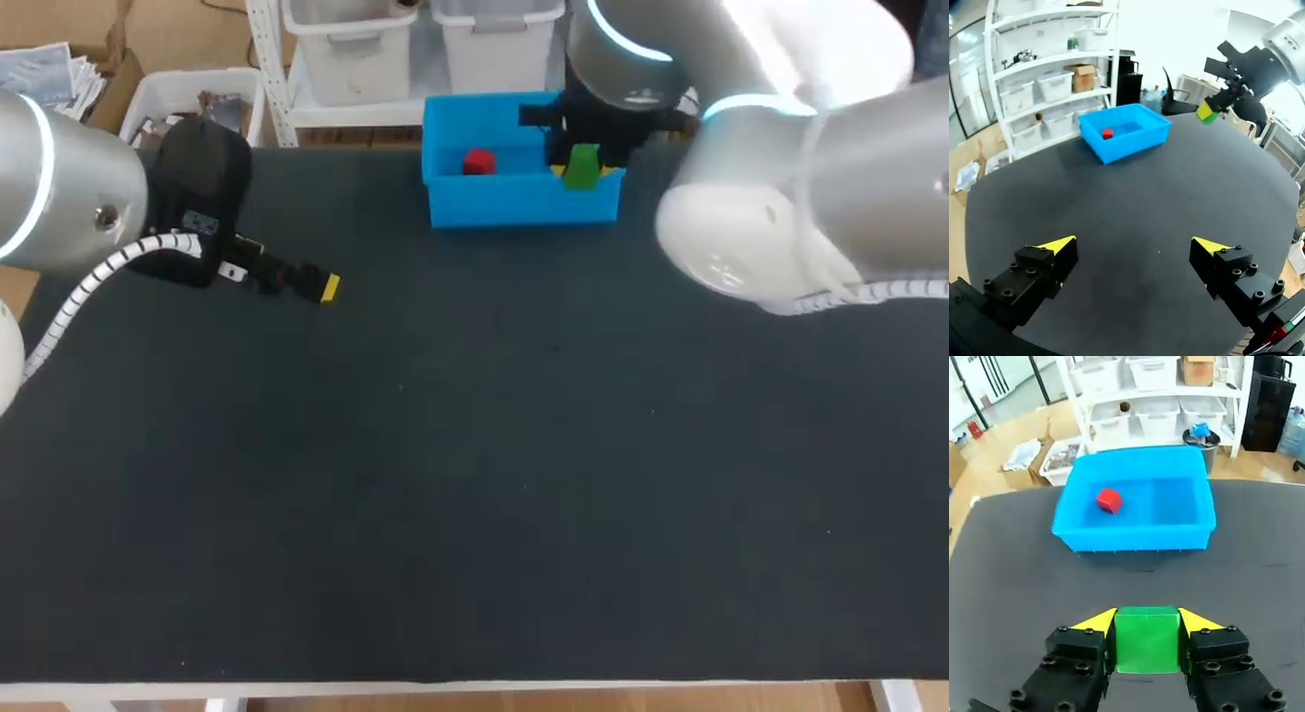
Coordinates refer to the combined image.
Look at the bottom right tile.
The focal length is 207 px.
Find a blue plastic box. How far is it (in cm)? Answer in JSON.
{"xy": [1130, 537], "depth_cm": 27.4}
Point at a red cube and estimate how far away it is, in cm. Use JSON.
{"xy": [1107, 500], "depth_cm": 33.0}
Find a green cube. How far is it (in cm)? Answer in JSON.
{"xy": [1147, 642], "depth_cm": 10.2}
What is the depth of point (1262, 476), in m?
1.32
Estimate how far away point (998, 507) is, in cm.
39.7
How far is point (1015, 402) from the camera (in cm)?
227.4
